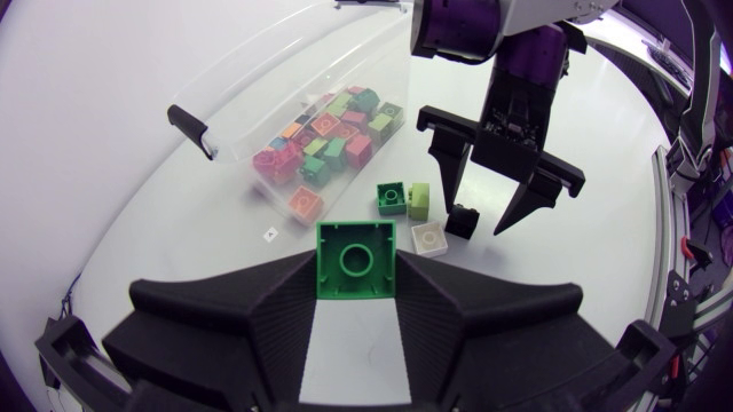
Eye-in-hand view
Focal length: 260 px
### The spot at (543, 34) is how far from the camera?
12 centimetres

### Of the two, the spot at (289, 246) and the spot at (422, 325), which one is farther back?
the spot at (289, 246)

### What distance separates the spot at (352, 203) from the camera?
32 centimetres

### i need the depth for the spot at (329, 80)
18 centimetres

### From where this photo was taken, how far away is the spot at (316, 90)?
18 centimetres

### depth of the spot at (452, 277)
6 centimetres

